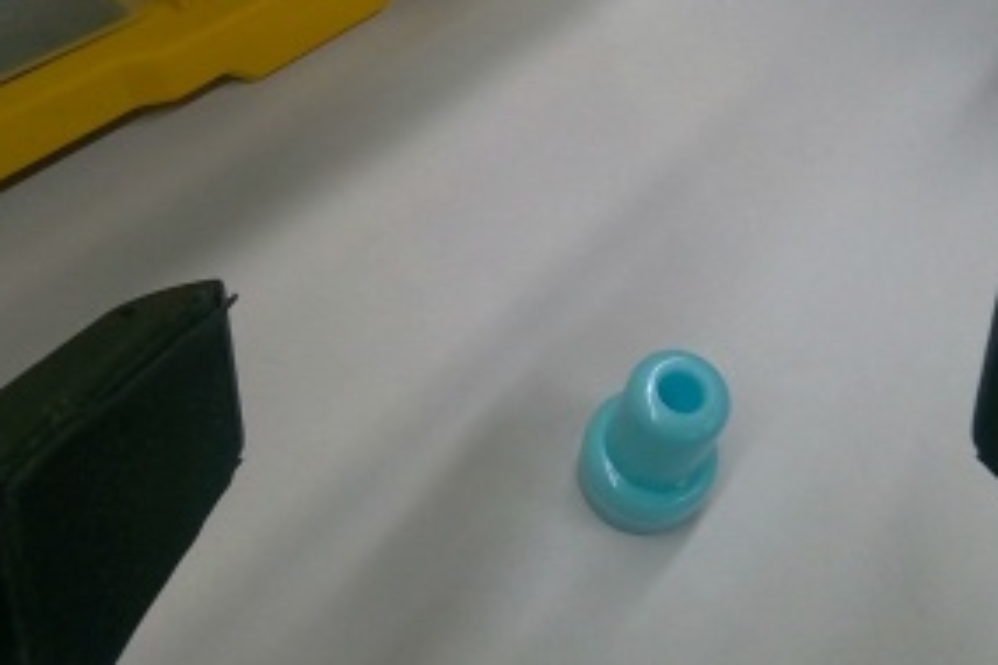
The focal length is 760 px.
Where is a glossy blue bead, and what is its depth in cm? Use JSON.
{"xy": [646, 463], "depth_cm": 13.2}
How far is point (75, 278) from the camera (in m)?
0.17
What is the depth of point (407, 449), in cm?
15.5
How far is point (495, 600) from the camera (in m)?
0.14
